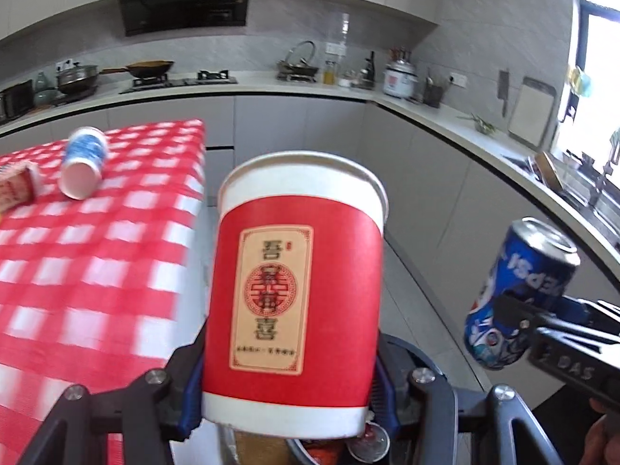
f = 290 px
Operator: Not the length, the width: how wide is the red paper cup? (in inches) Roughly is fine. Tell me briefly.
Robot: Maybe 2 in.
